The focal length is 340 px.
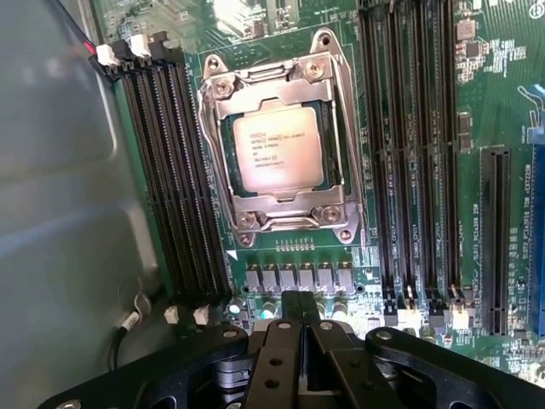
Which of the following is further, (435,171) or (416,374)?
(435,171)

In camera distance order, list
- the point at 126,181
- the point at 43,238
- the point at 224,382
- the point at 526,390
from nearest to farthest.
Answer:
the point at 526,390 < the point at 224,382 < the point at 43,238 < the point at 126,181

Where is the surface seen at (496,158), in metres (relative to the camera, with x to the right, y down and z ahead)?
(0.095, -0.021, 0.141)

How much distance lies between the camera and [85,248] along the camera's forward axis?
169 mm

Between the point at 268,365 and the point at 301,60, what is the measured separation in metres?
0.13

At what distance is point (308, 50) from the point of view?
0.515 feet

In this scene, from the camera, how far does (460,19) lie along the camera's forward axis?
0.452 feet

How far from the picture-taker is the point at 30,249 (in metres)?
0.14

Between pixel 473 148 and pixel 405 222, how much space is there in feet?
0.15

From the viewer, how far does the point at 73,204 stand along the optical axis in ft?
0.53

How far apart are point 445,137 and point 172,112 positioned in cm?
13.6

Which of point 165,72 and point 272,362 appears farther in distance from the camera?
point 165,72

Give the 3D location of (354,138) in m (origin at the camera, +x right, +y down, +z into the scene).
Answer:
(0.039, -0.033, 0.160)

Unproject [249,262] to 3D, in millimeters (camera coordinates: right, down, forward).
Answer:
(-13, 31, 197)

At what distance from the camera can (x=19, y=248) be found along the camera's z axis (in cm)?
13.6

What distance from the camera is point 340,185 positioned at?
0.17 meters

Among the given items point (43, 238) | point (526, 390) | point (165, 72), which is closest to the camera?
point (526, 390)

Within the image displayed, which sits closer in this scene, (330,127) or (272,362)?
(272,362)

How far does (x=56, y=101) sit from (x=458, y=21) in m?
0.18

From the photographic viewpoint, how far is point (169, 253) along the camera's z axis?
0.21m

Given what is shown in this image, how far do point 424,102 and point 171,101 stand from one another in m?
0.13

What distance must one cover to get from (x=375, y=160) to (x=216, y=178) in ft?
0.28

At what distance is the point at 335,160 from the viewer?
0.16 m
